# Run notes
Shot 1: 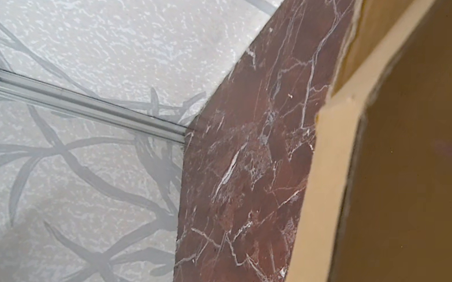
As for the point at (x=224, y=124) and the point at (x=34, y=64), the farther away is the point at (x=34, y=64).
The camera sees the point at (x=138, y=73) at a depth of 0.80 meters.
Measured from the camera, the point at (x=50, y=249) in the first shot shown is 0.75 meters away.
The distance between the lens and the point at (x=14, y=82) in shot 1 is 0.82 meters.
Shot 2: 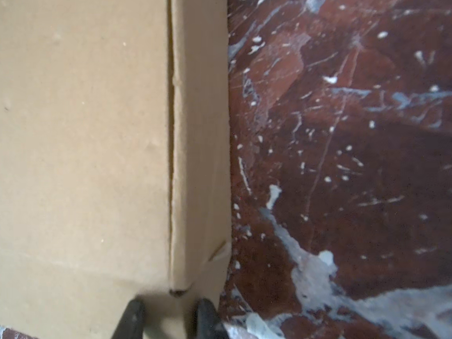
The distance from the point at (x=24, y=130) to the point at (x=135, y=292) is 0.08 meters.
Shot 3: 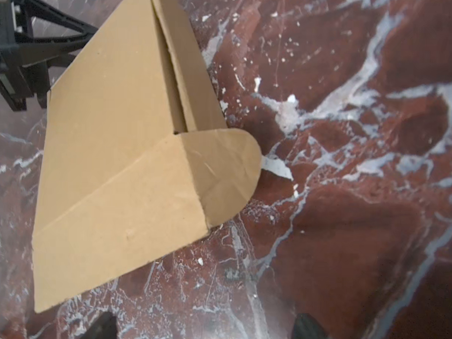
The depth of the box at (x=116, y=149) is 0.15 meters.
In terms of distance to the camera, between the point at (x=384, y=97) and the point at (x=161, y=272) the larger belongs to the point at (x=161, y=272).
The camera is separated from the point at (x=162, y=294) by 0.18 meters.
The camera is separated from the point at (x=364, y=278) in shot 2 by 0.11 meters.
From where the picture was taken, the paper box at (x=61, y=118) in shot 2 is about 0.10 meters away.
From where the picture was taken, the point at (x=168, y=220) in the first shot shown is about 0.86 meters away.
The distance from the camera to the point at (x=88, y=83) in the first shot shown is 0.84 meters.
